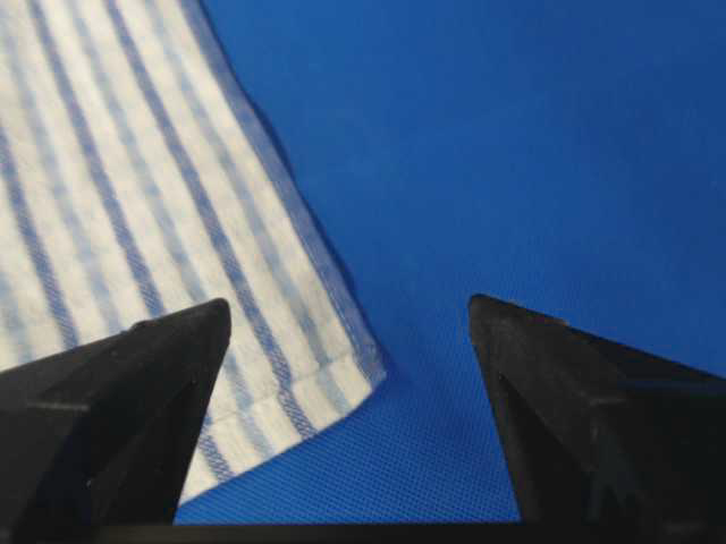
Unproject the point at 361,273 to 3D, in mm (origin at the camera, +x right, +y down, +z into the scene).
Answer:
(1, -3, 243)

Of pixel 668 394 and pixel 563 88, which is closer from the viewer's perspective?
pixel 668 394

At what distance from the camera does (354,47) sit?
282 mm

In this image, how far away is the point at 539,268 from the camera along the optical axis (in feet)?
0.81

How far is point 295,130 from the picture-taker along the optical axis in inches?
10.40

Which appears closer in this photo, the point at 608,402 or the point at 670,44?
the point at 608,402

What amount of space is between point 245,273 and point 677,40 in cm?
19.5

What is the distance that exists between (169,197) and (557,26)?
0.545ft

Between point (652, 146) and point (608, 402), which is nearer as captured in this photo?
point (608, 402)

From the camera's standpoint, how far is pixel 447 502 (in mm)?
217

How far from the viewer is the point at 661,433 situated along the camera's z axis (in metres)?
0.08

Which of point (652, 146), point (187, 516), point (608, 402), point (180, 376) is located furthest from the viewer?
point (652, 146)

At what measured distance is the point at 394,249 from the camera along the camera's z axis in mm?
247

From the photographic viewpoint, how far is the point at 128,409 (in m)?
0.10

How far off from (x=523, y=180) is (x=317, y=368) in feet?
0.33

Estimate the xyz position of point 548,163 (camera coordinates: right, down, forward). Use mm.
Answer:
(68, -43, 264)

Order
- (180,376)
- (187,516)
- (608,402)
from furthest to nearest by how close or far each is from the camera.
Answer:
(187,516) > (180,376) > (608,402)

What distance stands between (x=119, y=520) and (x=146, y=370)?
0.03 metres

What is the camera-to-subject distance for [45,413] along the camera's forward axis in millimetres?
86

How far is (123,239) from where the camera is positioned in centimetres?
24.1

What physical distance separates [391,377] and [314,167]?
0.262 feet

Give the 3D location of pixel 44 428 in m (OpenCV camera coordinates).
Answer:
(-0.035, 0.016, 0.082)

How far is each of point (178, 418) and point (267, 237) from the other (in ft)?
0.38
